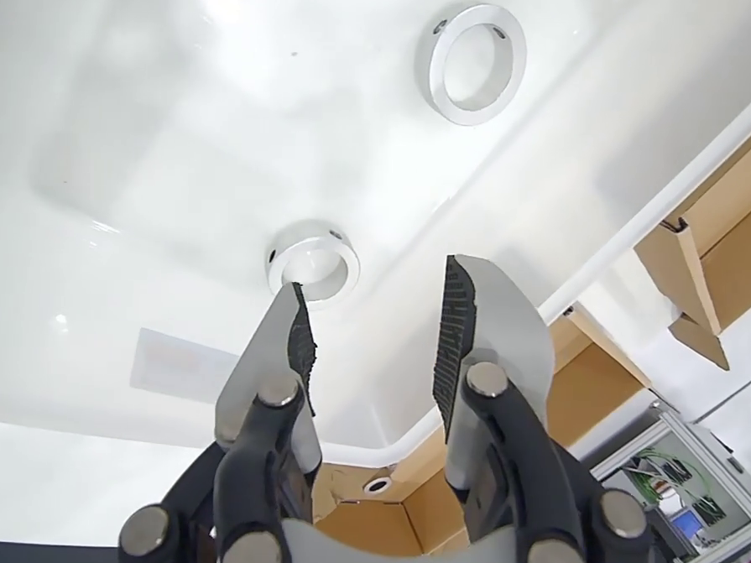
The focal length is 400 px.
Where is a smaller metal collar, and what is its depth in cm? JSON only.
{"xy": [316, 260], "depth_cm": 23.1}
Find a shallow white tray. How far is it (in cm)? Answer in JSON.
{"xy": [18, 300], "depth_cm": 18.6}
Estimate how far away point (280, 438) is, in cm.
7.9
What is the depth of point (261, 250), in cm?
21.4
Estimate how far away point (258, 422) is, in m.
0.082
